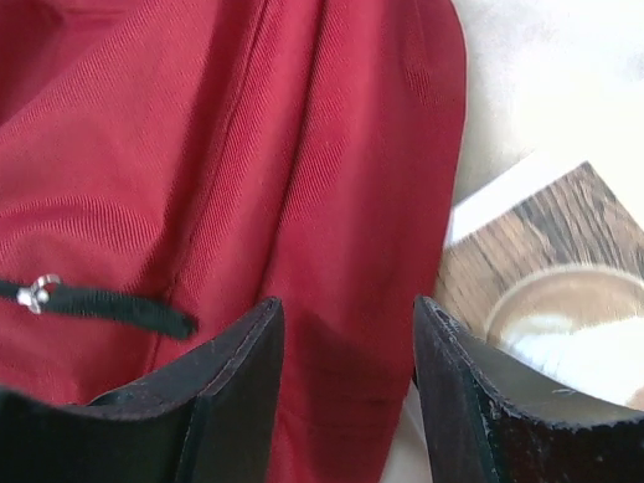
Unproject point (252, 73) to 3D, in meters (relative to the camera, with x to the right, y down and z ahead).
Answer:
(-0.025, -0.061, 0.180)

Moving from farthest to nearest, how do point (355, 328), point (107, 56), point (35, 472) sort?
point (107, 56) → point (355, 328) → point (35, 472)

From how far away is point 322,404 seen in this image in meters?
0.161

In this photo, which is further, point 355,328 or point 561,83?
point 561,83

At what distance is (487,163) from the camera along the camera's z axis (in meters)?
0.217

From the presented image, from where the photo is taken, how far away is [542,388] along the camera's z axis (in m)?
0.076

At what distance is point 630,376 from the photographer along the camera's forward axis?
15.0cm

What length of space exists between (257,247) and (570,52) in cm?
16.1

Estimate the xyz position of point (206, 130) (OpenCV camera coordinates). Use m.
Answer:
(-0.041, -0.040, 0.179)

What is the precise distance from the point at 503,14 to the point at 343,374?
0.589 feet

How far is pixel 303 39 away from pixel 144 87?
2.48 inches

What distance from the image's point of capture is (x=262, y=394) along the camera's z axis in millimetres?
114

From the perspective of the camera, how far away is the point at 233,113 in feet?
0.592

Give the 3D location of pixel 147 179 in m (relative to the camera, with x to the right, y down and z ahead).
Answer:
(-0.062, -0.022, 0.178)

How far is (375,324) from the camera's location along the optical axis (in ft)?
0.527

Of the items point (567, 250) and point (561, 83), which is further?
point (561, 83)

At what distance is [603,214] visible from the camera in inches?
6.31

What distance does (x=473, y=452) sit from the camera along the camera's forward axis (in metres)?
0.075

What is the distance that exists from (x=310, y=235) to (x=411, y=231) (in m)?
0.035

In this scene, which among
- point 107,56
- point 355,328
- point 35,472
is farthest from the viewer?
point 107,56

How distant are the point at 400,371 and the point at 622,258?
0.084 m

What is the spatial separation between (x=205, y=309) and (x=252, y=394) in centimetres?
7.4

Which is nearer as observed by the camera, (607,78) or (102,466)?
(102,466)
